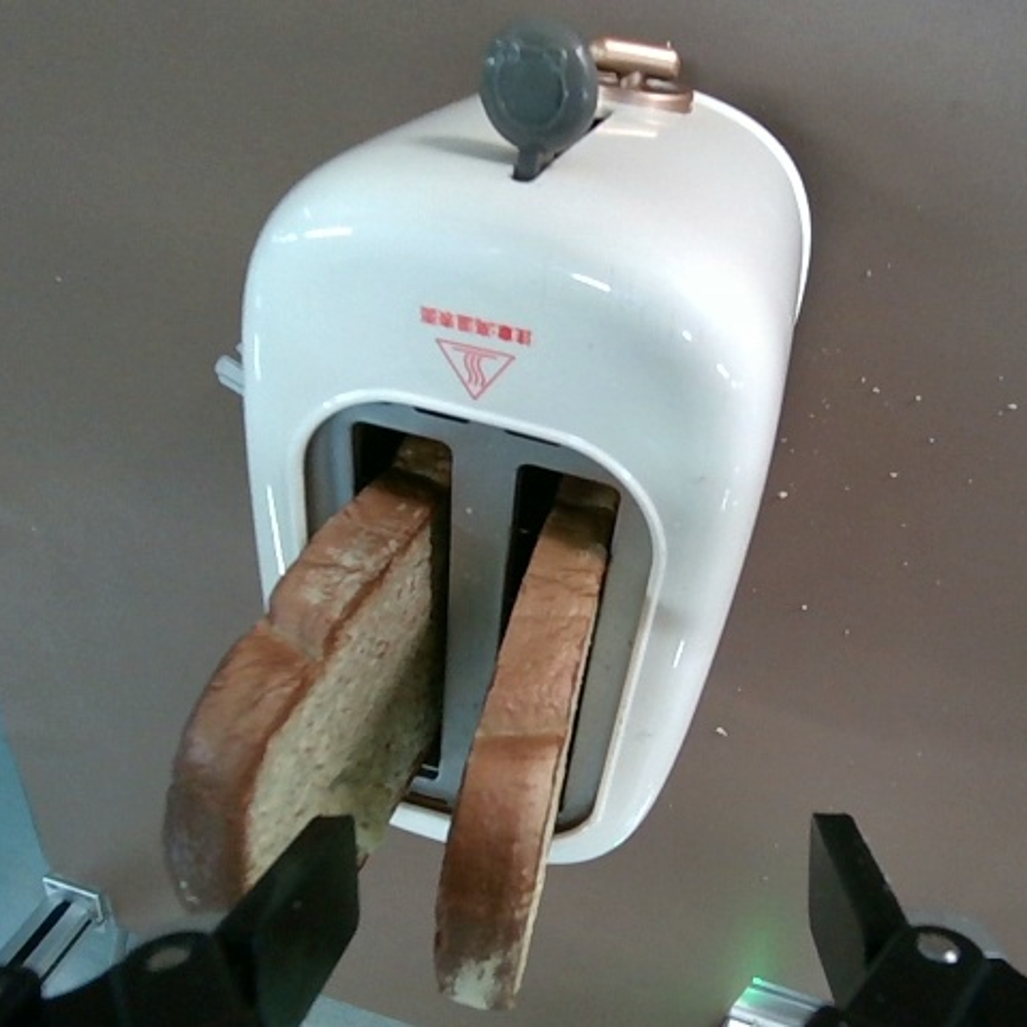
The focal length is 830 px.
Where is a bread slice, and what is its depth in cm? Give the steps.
Location: (514, 771)
Edge pixels: (477, 733), (567, 751)
Apparent size = √((567 − 477)² + (751 − 733)²) = 92 px
Real size ≈ 1.9 cm
Depth = focal length × real size ÷ apparent size = 830 × 1.9 ÷ 92 = 17.1 cm
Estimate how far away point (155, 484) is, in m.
0.438
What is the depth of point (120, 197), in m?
0.348
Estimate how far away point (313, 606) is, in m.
0.179
